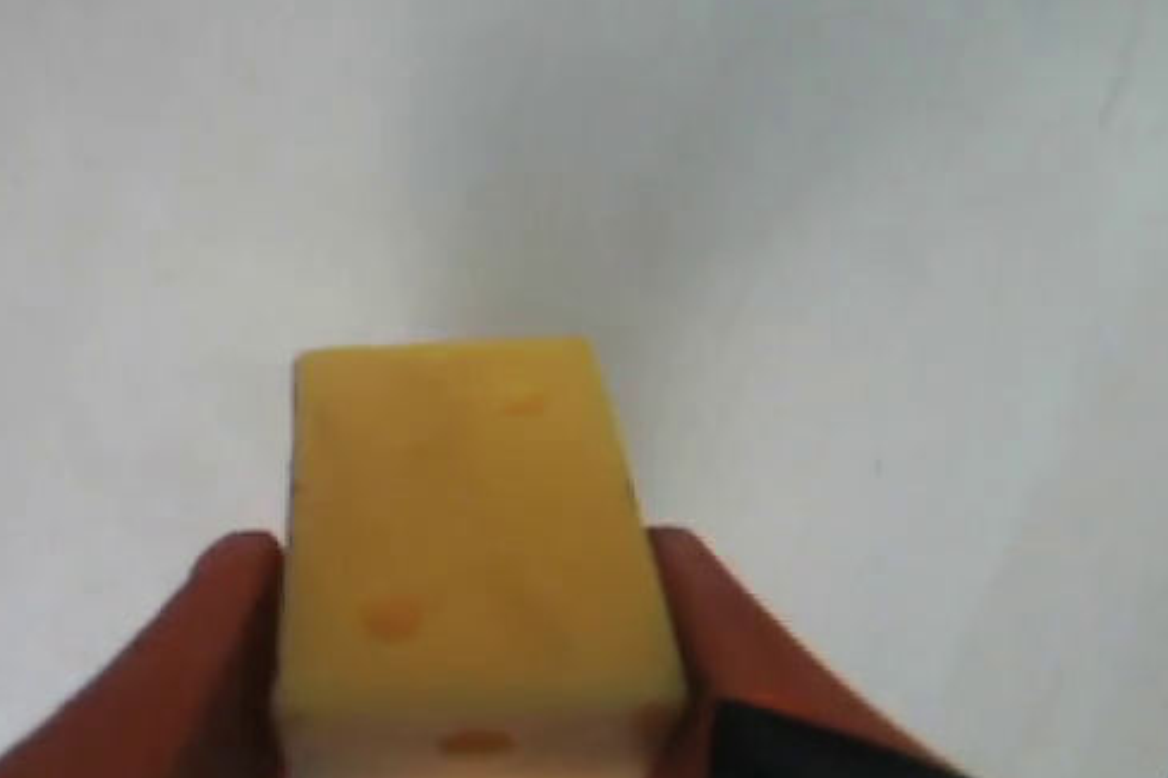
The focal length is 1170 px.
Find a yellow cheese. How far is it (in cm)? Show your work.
Position in the image: (482, 685)
Edges: (284, 626), (664, 610)
Apparent size = √((664 - 284)² + (626 - 610)²) = 380 px
Actual size ≈ 3.1 cm
Distance from the camera = focal length × actual size / apparent size = 1170 × 3.1 / 380 = 9.5 cm
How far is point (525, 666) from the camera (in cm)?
9.2
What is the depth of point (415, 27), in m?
0.16
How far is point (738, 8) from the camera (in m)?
0.17
